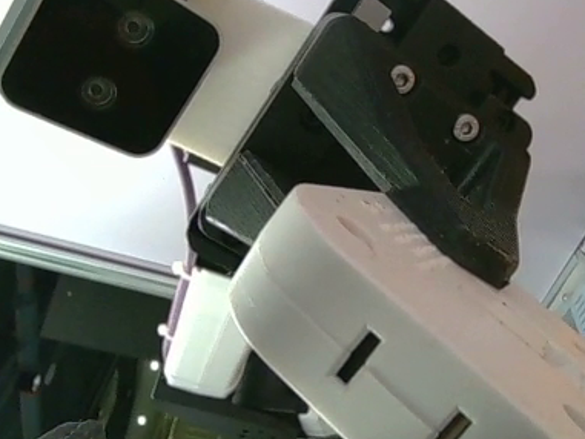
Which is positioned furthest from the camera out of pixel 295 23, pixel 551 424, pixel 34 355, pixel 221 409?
pixel 34 355

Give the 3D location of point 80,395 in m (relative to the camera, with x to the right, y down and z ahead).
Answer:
(-1.502, 1.259, 4.441)

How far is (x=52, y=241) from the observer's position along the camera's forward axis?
83.2cm

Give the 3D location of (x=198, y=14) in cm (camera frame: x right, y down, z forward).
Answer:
(-2.3, -5.1, 15.5)

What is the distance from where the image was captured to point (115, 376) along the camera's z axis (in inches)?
170.92

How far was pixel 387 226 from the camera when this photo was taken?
0.299 ft

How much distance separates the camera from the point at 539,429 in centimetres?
5.8

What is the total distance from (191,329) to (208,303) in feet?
0.127

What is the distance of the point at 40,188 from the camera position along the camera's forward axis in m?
0.783

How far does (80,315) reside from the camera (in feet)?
3.263

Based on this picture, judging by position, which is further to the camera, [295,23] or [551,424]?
[295,23]

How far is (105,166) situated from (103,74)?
62.8cm

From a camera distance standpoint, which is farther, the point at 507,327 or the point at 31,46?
the point at 31,46

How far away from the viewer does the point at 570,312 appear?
732mm

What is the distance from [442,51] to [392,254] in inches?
4.24

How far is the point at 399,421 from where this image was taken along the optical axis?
63 mm

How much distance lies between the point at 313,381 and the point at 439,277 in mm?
27

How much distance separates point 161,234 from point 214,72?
0.660 m

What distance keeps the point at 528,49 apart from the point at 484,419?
0.627 m

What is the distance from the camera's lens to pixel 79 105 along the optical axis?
0.153m

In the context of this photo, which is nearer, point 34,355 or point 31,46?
point 31,46

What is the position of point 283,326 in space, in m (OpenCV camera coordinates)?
(-0.001, 0.012, 0.070)

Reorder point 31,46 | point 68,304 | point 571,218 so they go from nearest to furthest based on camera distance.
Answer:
point 31,46, point 571,218, point 68,304
